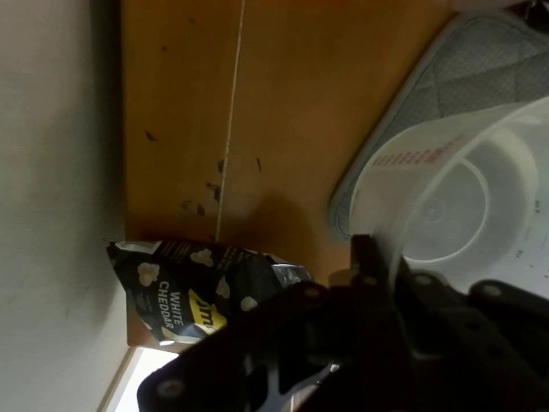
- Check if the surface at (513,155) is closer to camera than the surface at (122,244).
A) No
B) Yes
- B) Yes
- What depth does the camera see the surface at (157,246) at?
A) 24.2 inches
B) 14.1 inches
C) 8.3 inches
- B) 14.1 inches
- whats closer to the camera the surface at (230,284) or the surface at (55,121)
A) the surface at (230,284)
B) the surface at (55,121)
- B) the surface at (55,121)
